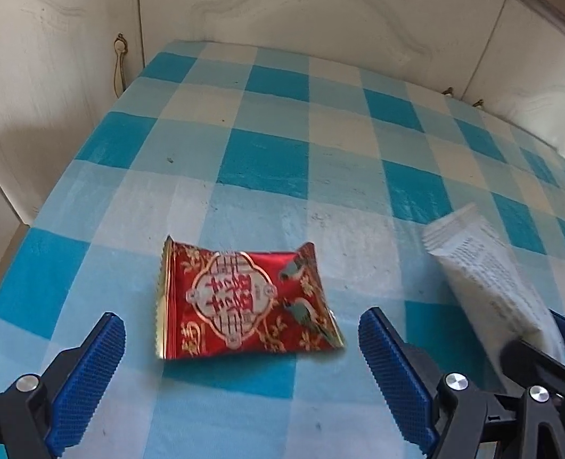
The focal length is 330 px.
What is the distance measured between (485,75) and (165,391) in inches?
17.72

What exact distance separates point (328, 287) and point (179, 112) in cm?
16.7

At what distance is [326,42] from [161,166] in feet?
0.80

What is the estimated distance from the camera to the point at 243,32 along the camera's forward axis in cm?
30.8

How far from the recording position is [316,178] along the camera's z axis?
0.21 metres

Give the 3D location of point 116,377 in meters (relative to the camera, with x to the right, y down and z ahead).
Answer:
(-0.068, 0.063, 0.115)

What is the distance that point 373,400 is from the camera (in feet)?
0.43

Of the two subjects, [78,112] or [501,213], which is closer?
[501,213]

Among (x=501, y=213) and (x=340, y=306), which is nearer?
(x=340, y=306)

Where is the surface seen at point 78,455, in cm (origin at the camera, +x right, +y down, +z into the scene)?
(-7.9, 9.4, 9.0)

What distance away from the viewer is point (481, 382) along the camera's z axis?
0.467 ft

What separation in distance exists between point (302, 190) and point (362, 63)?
229 mm

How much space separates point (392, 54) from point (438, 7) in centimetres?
8.2

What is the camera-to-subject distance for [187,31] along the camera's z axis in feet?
1.00

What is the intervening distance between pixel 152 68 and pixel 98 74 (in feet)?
0.49

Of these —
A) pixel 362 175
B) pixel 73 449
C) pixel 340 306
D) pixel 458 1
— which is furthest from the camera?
pixel 458 1

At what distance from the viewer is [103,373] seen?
8.4 cm

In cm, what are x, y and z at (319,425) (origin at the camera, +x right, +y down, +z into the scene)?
(1.8, 8.3, 12.0)

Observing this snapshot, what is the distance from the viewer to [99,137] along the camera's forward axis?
196mm

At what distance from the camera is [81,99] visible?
0.37m

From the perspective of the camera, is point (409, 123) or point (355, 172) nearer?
point (355, 172)

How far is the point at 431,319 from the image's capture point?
16.1 cm

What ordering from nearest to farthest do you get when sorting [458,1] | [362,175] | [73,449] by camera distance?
[73,449] → [362,175] → [458,1]
